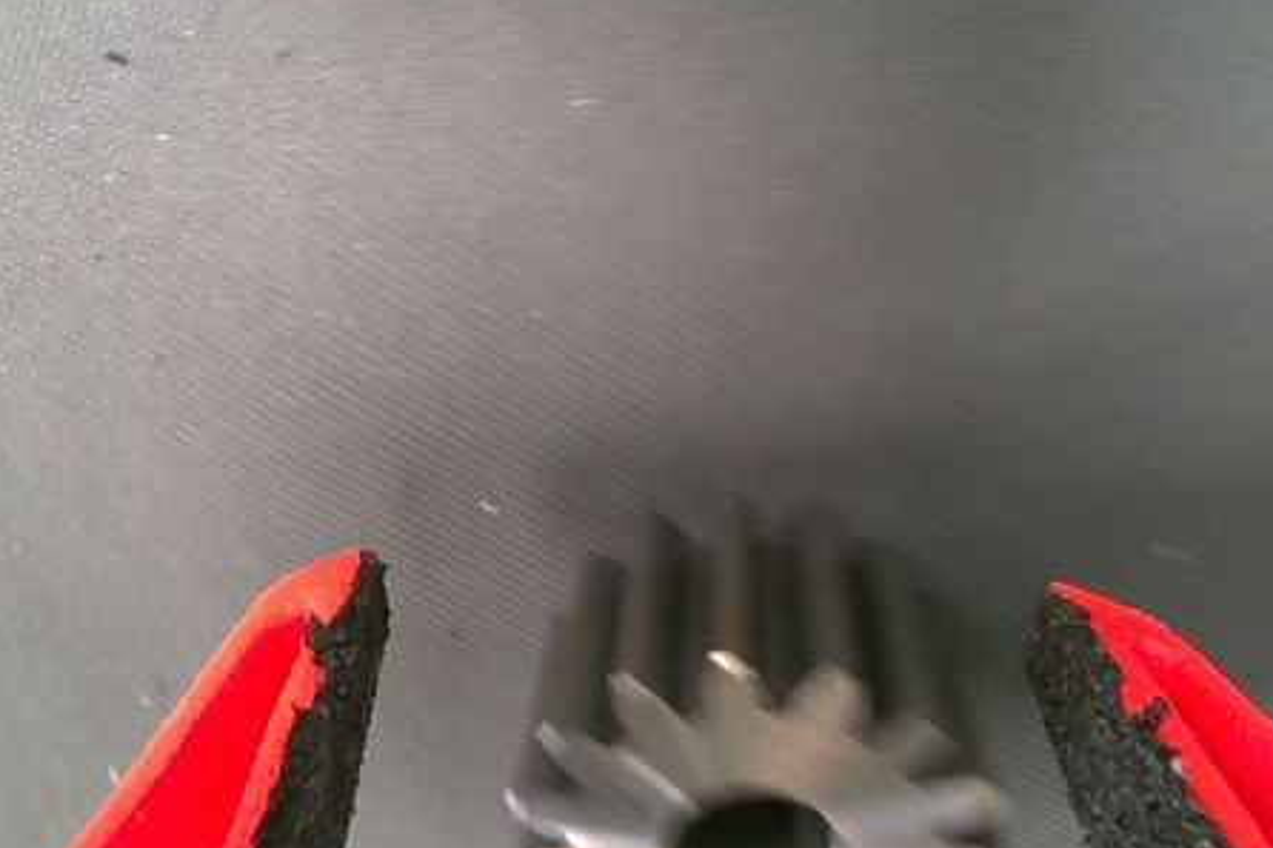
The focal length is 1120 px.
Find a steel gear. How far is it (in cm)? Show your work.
Location: (749, 803)
Opposite edges: (537, 707), (990, 834)
Apparent size = sqrt((990 - 537)^2 + (834 - 707)^2) = 470 px
Physical size: about 3.8 cm
Distance = focal length * physical size / apparent size = 1120 * 3.8 / 470 = 9.1 cm
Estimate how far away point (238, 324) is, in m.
0.101
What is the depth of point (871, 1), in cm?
8.5
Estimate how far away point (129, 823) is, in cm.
6.5
